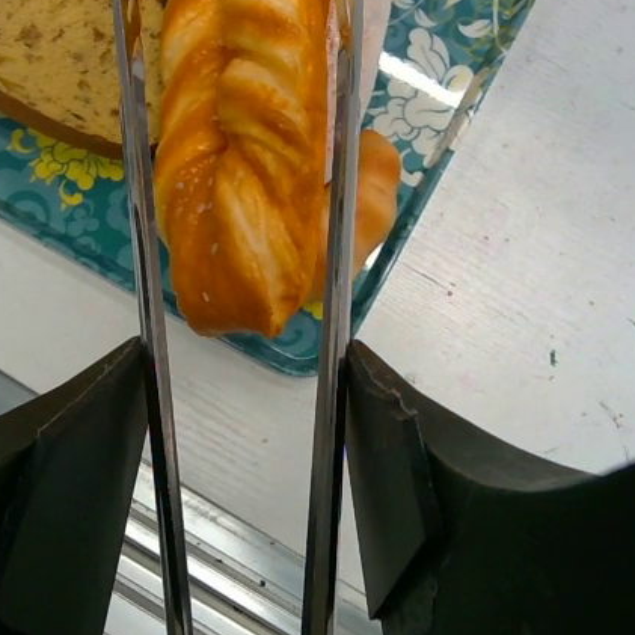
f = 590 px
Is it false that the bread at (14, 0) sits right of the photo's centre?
yes
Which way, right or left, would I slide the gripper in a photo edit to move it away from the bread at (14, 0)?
right
